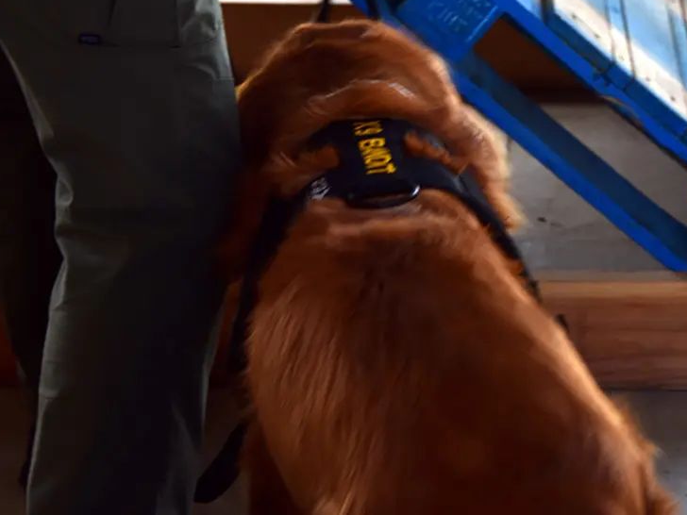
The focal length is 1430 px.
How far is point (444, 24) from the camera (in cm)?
199.6
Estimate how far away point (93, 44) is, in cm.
151.1
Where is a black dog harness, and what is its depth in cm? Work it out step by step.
Location: (358, 188)
Endpoints: (195, 501), (411, 125)
Size in the image = √((411 − 195)² + (501 − 125)²) = 434 px
Real size ≈ 49.2 cm
Depth = focal length × real size ÷ size in the image = 1430 × 49.2 ÷ 434 = 162.1 cm
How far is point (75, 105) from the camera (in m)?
1.518
